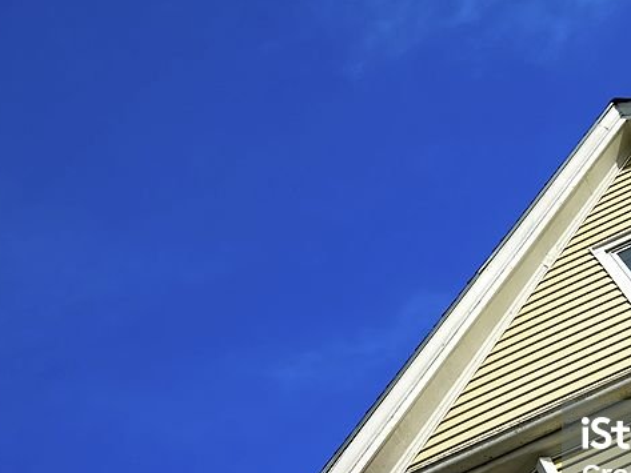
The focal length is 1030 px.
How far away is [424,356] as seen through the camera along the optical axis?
9256 millimetres

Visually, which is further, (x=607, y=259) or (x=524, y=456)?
(x=607, y=259)

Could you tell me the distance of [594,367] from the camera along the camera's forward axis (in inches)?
325

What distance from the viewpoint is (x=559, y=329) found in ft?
29.6

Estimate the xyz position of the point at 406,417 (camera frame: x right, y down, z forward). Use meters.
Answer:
(0.78, 1.55, 8.67)

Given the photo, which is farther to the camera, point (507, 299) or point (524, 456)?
point (507, 299)

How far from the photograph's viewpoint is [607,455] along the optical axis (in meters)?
7.09

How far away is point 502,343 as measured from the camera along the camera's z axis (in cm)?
927

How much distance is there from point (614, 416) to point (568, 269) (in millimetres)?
2816

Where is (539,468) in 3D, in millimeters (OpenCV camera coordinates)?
(1631, 1691, 7277)

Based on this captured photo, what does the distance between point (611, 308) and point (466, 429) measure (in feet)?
5.82

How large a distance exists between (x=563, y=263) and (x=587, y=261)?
0.88ft

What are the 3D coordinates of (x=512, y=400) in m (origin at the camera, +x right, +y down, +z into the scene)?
(1.66, 1.38, 8.47)

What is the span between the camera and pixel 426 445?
8566mm

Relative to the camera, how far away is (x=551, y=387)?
27.2ft

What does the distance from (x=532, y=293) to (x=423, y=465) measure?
9.27 ft

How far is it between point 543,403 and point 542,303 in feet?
5.14

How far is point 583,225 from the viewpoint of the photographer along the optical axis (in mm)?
10686

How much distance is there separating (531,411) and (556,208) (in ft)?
10.3

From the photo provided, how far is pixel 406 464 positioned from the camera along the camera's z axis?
8.49 m
